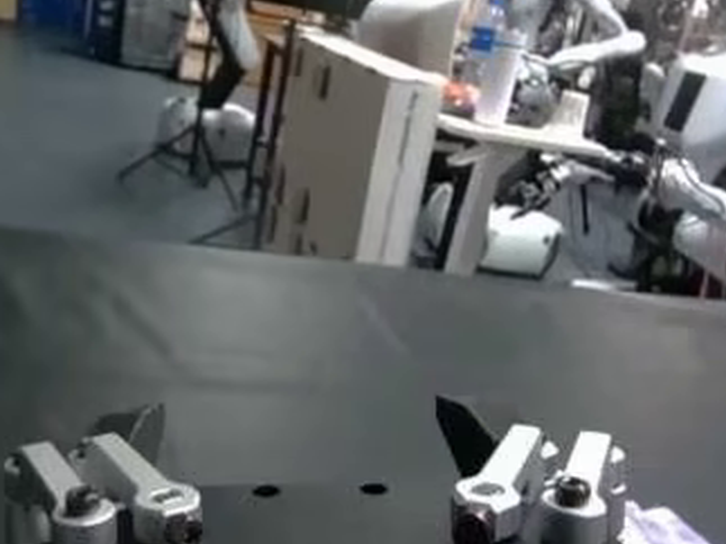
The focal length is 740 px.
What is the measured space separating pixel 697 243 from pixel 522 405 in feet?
6.02

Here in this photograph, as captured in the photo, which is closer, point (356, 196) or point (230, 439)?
point (230, 439)

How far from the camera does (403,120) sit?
53.20 inches

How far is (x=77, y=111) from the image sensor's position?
4146mm

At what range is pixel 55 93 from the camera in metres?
4.45

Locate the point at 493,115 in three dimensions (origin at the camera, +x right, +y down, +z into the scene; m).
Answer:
(0.261, -0.320, 1.536)

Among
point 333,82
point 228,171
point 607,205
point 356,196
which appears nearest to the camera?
point 356,196

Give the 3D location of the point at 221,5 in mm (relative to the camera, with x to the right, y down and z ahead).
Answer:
(-655, -1228, 3303)

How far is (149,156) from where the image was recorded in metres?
3.42

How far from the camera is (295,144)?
1.85m

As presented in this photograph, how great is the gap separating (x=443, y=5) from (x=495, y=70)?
1.07m

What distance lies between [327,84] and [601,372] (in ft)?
3.88

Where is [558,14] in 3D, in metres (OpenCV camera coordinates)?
(0.752, -1.003, 2.935)

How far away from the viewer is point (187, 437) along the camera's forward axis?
382 millimetres

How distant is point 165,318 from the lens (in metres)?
0.49

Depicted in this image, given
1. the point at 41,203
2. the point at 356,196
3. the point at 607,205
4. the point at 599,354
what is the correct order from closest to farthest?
the point at 599,354 < the point at 356,196 < the point at 41,203 < the point at 607,205

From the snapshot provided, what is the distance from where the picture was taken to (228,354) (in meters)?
0.47

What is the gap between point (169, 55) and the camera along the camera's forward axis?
19.125 feet

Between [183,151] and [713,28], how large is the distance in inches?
97.14

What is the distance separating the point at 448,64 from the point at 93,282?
2136 millimetres

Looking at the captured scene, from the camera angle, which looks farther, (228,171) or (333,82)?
(228,171)

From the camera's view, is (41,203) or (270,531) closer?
(270,531)

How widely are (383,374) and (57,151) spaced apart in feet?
10.93
